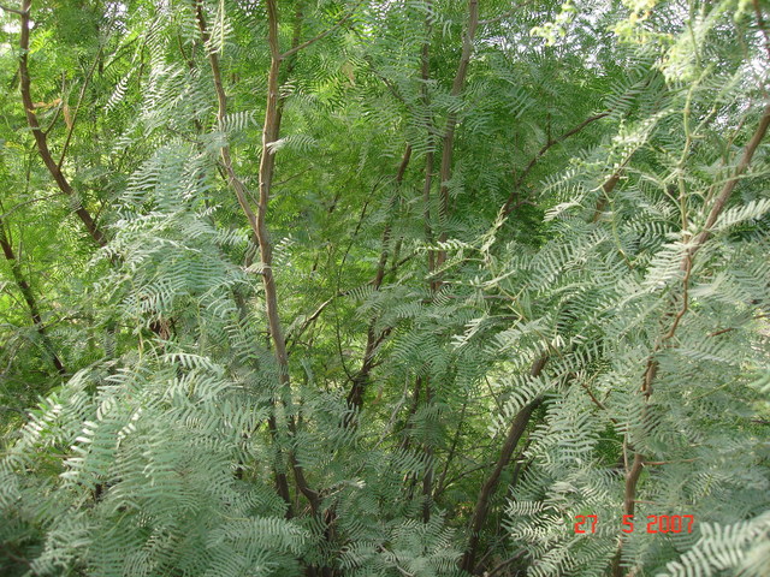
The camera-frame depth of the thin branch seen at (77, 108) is 246.9 centimetres.
